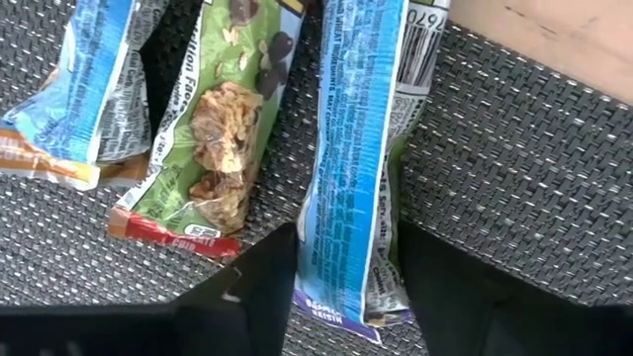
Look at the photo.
Quick one: depth of the blue-and-white-wrapped bar @ (89,89), in millimeters? Roughly is fine. Answer: 83
Between point (469,273) and point (258,141), which is at greater depth? Answer: point (258,141)
Depth of point (595,109) from the viewer, in millimeters? Roughly is fine. Answer: 92
Find the distance between the blue-wrapped oblong bar @ (352,157) and the camera. Report lengths in millimeters. Roughly is fine. Answer: 72
What's the depth of point (355,190) in this frame, in millimeters? Roughly is fine. Answer: 74
